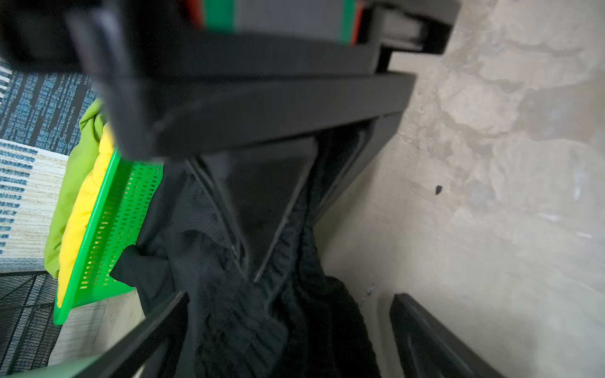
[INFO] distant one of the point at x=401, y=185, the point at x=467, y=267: The point at x=401, y=185.
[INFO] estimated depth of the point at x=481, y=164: 10.6 centimeters.
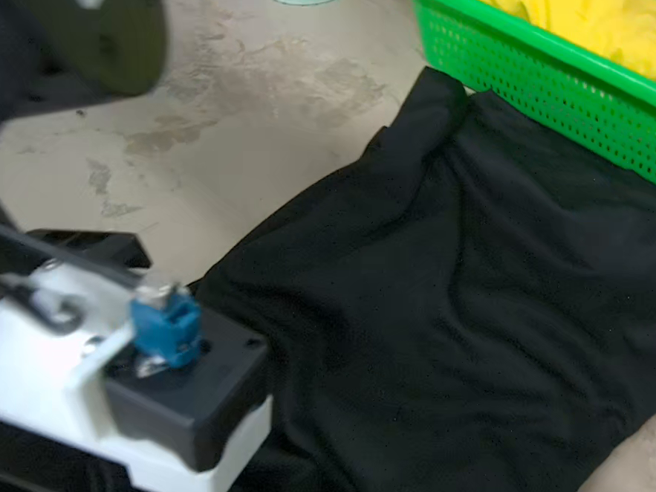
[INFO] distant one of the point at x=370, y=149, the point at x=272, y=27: The point at x=272, y=27.
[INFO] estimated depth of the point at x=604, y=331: 28.8 centimeters.
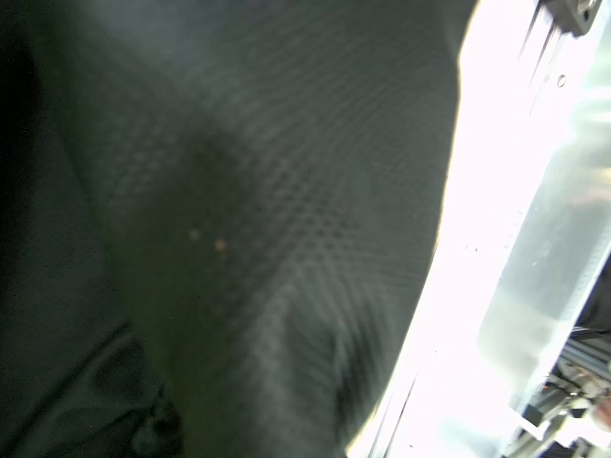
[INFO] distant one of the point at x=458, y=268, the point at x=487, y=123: The point at x=458, y=268.
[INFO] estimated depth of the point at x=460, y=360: 31.2 centimeters.
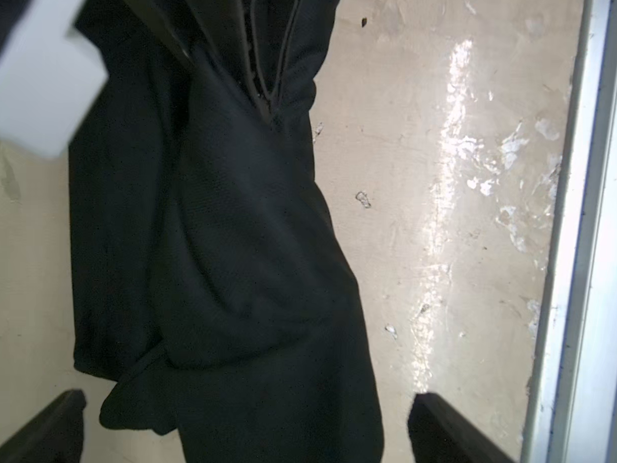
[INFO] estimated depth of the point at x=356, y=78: 22.1 centimeters.
